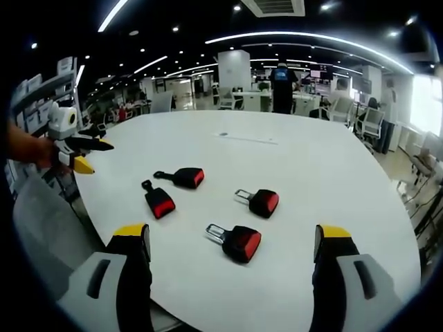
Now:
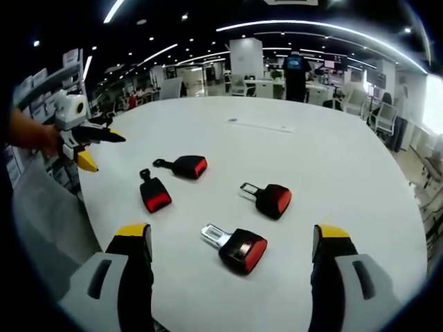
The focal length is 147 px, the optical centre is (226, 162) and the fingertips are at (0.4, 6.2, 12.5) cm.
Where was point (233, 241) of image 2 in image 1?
[233, 236]
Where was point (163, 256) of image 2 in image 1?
[172, 254]
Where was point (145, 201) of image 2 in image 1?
[152, 208]
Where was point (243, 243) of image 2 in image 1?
[242, 236]
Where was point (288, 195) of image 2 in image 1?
[276, 197]
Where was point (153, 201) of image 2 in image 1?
[159, 208]
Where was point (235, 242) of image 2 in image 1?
[234, 237]
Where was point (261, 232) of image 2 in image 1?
[256, 227]
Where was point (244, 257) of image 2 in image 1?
[244, 247]
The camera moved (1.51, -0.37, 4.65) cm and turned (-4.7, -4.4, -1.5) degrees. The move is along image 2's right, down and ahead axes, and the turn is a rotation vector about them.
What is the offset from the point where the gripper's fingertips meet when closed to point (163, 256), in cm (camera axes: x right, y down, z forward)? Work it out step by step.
Same point in image 1: (172, 254)
Lens distortion: too large to triangulate
Estimated depth ~ 16.5 cm
Right of the camera ~ -9.2 cm
Down from the camera ~ 13.7 cm
Offset = (right, down, depth) - fingertips = (-9.2, 13.7, 16.5) - (0.4, 6.2, 12.5) = (-9.6, 7.5, 4.0) cm
Would the fingertips close on that exact spot? no
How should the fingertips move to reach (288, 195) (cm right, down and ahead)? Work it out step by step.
Same point in image 1: (276, 197)
Lens distortion: small
With the camera's turn undone = (276, 197) rotated by (4.7, 4.4, 1.5) degrees = (287, 187)
Shift in y = 187 - 195 = -8 px, too small to triangulate
Estimated depth ~ 21.9 cm
Right of the camera ~ 10.0 cm
Down from the camera ~ 5.4 cm
Offset = (right, down, depth) - fingertips = (10.0, 5.4, 21.9) - (0.4, 6.2, 12.5) = (9.6, -0.8, 9.4) cm
Would the fingertips close on that exact spot? no
